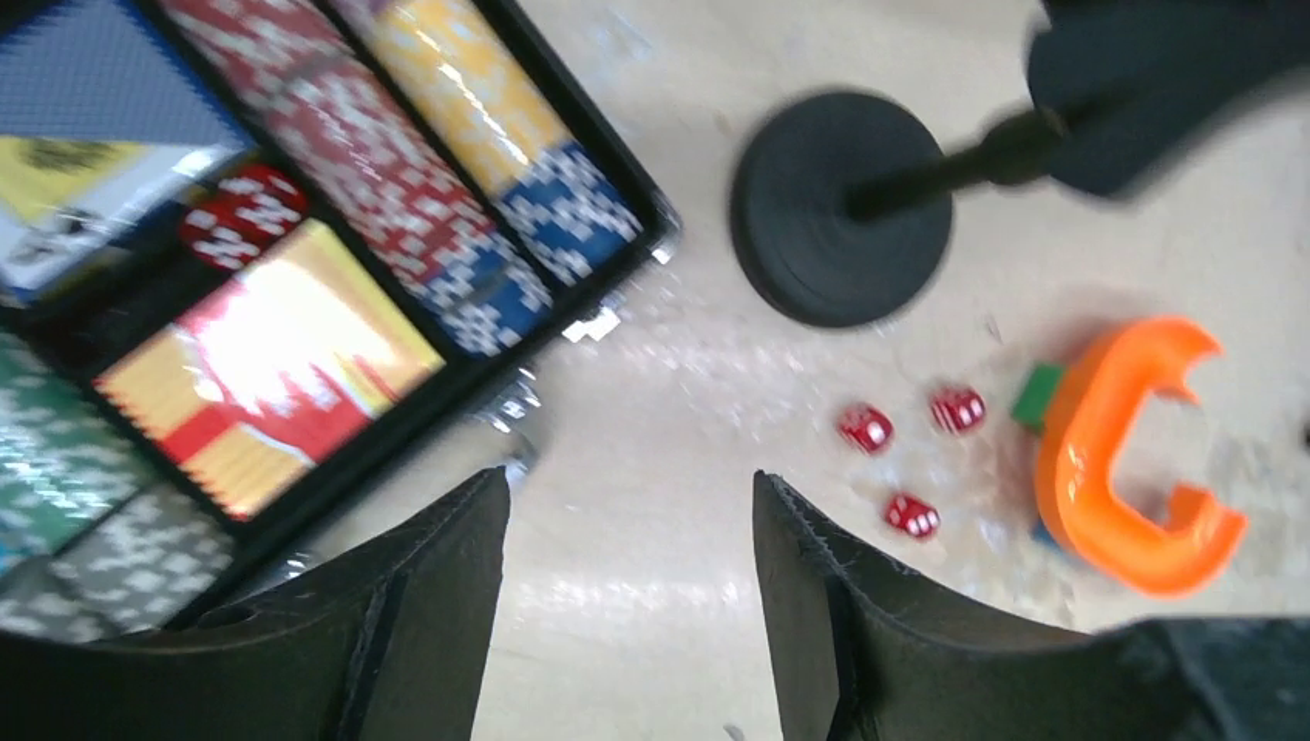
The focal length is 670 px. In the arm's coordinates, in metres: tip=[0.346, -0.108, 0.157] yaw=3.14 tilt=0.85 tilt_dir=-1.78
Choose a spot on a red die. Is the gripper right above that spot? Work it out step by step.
Red die: at (912, 516)
Spot straight below the gripper: (567, 426)
Error right in the image ≈ 0.162 m
Error up in the image ≈ -0.045 m
Image right, in the arm's axes = (cos(yaw), sin(yaw)) = (cos(3.14), sin(3.14)) = (-1.000, 0.002)
Image up, in the arm's axes = (-sin(yaw), cos(yaw)) = (-0.002, -1.000)
Move = error right * image right + error up * image up = 0.162 * (-1.000, 0.002) + (-0.045) * (-0.002, -1.000) = (-0.162, 0.045) m
Goal = tip + move = (0.346, -0.108) + (-0.162, 0.045) = (0.184, -0.063) m
Distance to move = sqrt((-0.162)^2 + 0.045^2) = 0.168 m
Lined up (within 0.02 m)? 0.168 >= 0.02, so no
